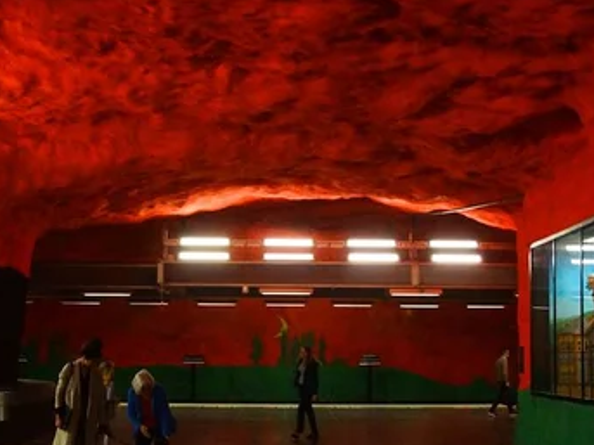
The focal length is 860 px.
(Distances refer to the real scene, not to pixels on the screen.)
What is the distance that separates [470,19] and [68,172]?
790 centimetres

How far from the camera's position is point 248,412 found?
22.4 meters

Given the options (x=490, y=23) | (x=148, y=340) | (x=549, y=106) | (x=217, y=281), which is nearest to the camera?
(x=490, y=23)

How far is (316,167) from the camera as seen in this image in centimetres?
1491

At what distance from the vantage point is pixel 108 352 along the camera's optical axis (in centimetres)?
2558

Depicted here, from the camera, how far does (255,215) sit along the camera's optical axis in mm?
21550

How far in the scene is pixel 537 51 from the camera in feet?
30.9

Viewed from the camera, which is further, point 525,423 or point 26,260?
point 26,260

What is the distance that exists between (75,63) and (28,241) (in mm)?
7214

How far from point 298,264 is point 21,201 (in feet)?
23.8

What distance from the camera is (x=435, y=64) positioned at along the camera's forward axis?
10147mm

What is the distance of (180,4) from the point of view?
29.3 feet

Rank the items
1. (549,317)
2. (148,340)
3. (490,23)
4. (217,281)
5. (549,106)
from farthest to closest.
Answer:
(148,340), (217,281), (549,317), (549,106), (490,23)

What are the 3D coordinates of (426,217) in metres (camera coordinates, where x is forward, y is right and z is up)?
(21.46, 3.24, 0.13)

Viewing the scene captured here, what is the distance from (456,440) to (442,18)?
368 inches

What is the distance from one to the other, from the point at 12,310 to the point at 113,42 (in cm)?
781

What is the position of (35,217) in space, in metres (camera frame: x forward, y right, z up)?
(16.66, -5.06, 0.10)

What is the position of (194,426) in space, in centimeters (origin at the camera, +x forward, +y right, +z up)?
(1819, -218, -437)

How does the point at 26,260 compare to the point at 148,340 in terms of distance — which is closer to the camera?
the point at 26,260

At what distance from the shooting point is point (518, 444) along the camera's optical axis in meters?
13.8

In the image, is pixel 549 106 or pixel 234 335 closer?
pixel 549 106

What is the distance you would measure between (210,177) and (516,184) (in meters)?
5.57

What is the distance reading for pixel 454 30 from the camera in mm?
9169
